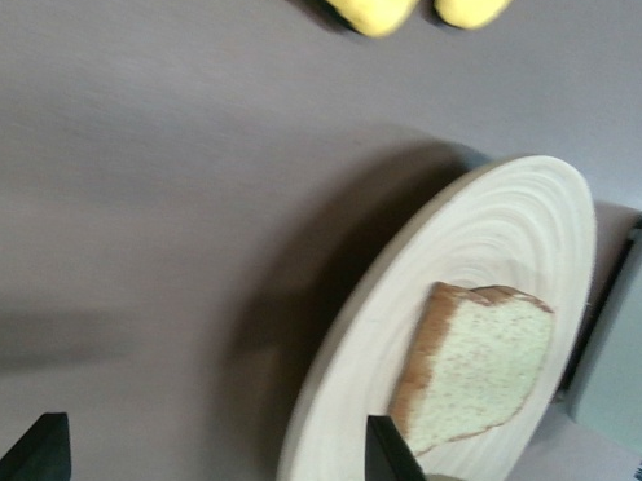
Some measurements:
In the pointing direction, the distance still to close between the jaws and the plate at (504, 224) is 15 cm.
The left-right offset of the plate at (504, 224) with respect to the end effector is 17 cm right.
Measured in the wrist cam image, the plate at (504, 224)'s vertical distance from the end effector's aim line is 7 cm up.
